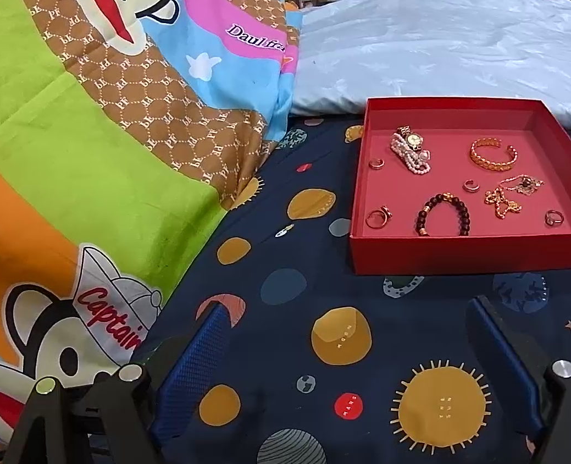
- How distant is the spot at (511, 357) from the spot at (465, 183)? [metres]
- 0.290 m.
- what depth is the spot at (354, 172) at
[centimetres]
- 37.5 cm.
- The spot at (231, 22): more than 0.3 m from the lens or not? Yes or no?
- Yes.
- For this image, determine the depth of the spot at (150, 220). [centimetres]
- 30.1 cm.
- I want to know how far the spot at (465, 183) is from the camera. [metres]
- 0.316 m.
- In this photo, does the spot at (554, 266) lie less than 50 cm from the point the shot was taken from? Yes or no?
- Yes.
